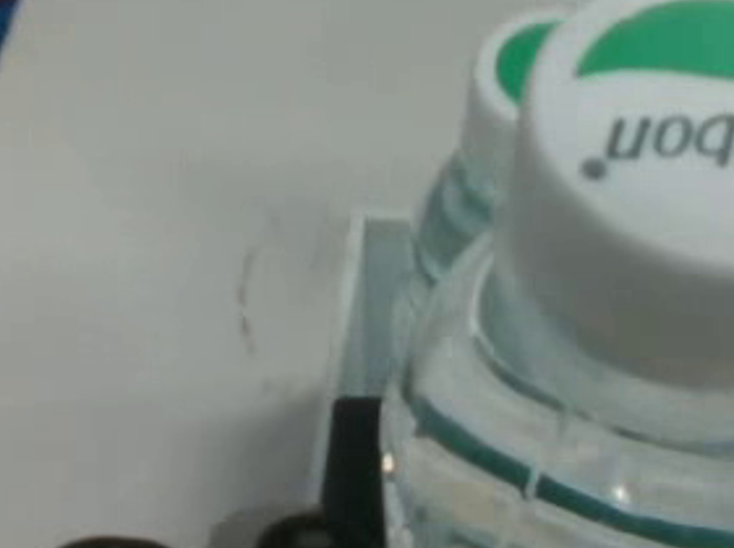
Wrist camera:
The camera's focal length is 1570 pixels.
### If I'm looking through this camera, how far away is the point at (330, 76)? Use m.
around 0.545 meters

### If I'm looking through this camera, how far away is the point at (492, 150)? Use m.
around 0.286 meters

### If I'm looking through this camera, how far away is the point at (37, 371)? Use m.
around 0.476 meters

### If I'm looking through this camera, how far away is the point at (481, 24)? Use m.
around 0.557 meters

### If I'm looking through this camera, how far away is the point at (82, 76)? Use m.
around 0.548 meters

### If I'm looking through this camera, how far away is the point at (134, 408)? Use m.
around 0.468 meters

